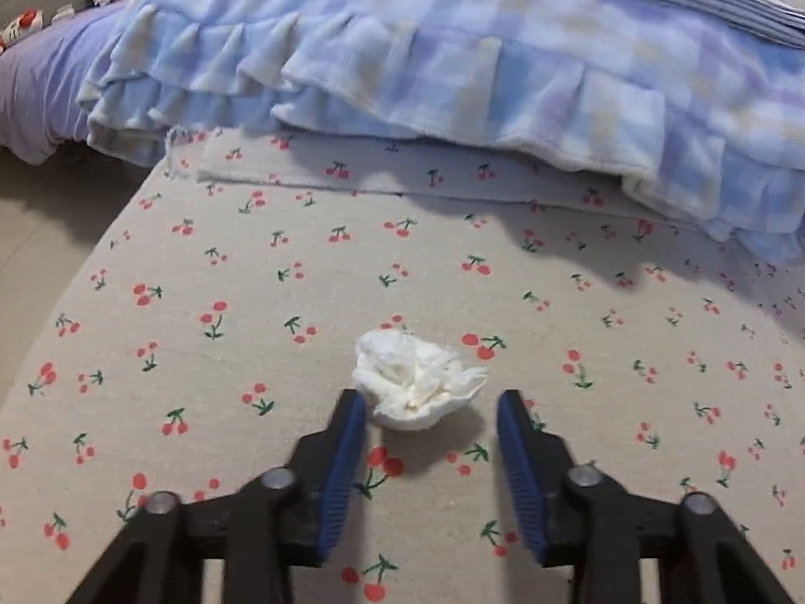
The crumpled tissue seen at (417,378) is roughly 0.04 meters across.
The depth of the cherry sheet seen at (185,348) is 0.14 meters.
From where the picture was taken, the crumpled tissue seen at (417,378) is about 0.12 meters away.
